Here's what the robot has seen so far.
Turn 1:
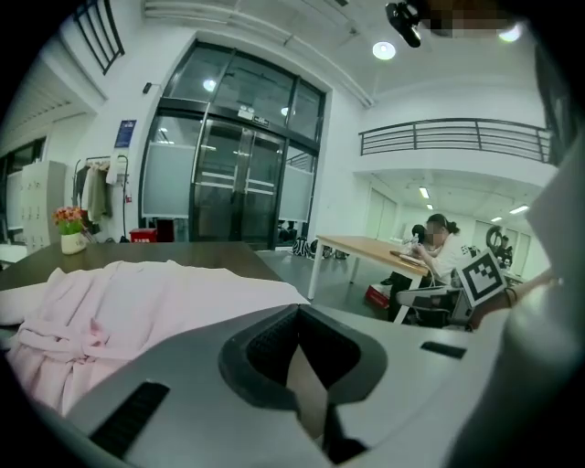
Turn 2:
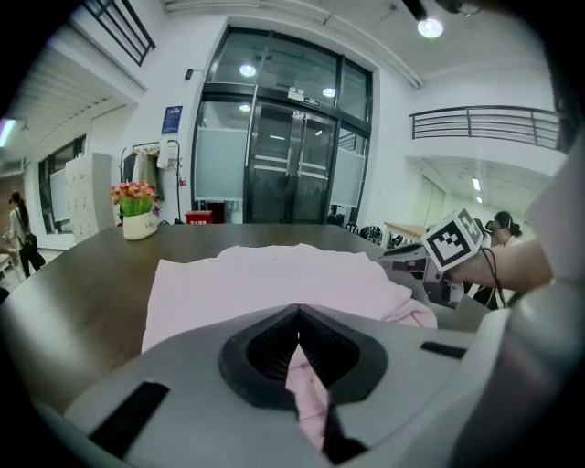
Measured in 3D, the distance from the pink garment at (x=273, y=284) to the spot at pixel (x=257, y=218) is 2.43 m.
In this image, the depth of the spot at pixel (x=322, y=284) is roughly 0.25 m.
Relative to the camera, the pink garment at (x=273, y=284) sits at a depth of 0.23 m.
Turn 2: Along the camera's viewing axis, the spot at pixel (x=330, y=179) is 2.68 m out.
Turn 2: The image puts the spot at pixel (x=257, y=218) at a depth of 2.53 m.
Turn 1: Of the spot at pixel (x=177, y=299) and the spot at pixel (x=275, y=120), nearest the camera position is the spot at pixel (x=177, y=299).
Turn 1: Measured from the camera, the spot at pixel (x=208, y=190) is 2.13 m away.
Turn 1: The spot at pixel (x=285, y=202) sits 3.06 m from the camera.
